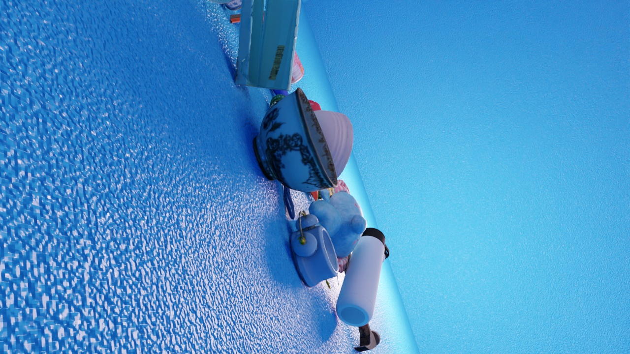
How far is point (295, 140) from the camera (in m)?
0.64
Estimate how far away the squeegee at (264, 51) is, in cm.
93.0
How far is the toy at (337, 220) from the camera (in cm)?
85.0
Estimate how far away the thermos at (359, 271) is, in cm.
90.0
